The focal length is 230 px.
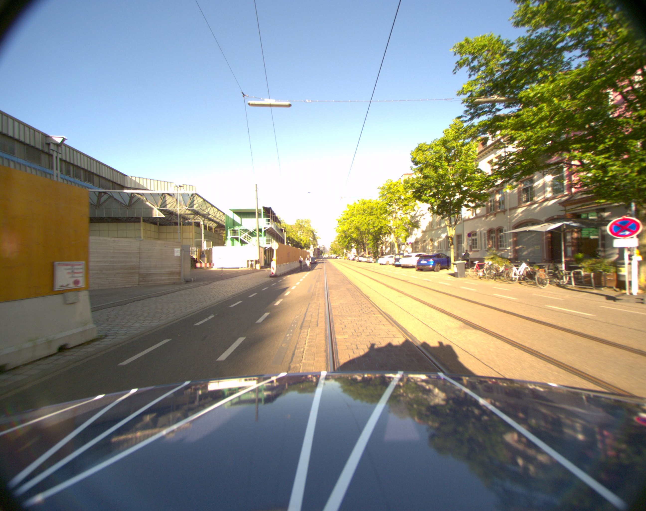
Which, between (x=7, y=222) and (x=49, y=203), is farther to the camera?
(x=49, y=203)

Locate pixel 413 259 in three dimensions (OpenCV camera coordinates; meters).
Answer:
(9.50, 0.15, 24.18)

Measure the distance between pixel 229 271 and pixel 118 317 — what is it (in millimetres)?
18291

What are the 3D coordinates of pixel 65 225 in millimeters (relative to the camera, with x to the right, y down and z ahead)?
(-4772, -603, 4190)

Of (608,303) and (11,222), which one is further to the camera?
(608,303)

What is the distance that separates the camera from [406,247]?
4154 centimetres

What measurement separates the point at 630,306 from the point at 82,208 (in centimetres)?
1340

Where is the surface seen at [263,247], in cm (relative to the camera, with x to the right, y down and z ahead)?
(-848, -145, 3182)

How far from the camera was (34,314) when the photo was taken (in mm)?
3735

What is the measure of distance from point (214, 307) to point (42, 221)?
4940mm

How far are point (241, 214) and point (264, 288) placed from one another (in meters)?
24.8

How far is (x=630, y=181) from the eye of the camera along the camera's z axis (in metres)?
7.22

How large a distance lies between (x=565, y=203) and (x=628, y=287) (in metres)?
8.14

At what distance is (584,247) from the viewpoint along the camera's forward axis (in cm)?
1349

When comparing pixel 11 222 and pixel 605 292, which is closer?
pixel 11 222

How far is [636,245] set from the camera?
21.3 feet

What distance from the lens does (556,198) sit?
14.6 m

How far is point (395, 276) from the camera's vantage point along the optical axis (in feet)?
48.1

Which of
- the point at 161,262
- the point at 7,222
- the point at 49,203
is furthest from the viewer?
the point at 161,262

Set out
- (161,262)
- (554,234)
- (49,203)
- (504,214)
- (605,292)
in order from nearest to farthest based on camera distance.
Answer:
(49,203), (605,292), (161,262), (554,234), (504,214)

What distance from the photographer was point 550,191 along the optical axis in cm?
1506

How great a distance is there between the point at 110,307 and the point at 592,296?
53.2ft

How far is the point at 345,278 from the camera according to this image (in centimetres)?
1486
